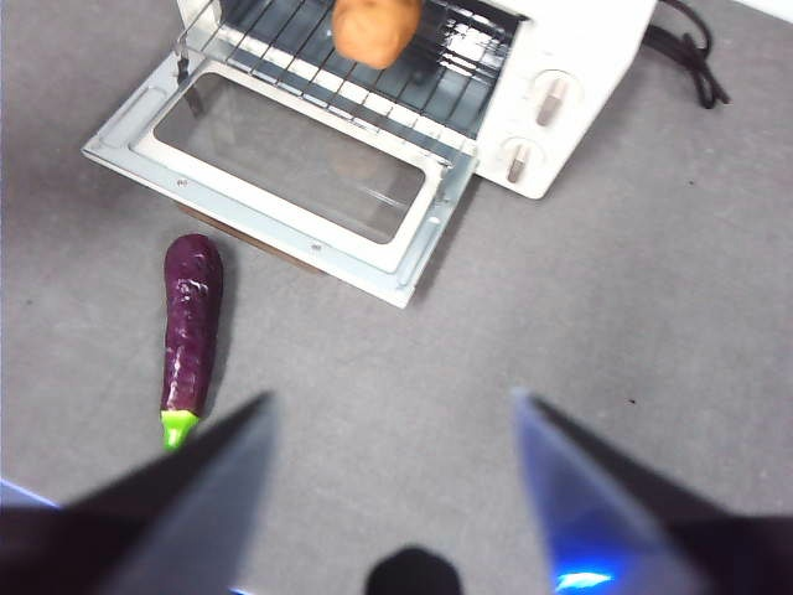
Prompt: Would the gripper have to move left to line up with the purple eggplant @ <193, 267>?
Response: Yes

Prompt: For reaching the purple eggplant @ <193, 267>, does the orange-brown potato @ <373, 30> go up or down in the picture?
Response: Down

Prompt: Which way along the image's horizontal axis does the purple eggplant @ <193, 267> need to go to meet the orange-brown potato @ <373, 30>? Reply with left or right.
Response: Right

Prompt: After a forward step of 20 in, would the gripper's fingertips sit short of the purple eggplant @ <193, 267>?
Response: No

